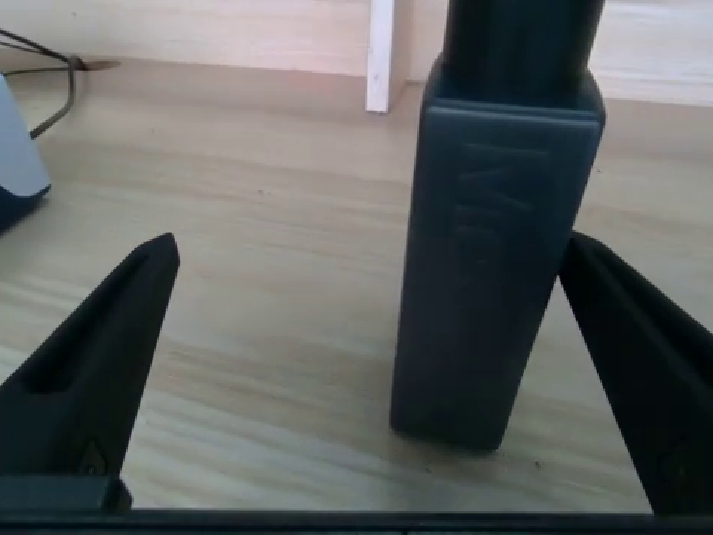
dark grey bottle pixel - [496, 254]
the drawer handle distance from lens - No drawer handle in this image.
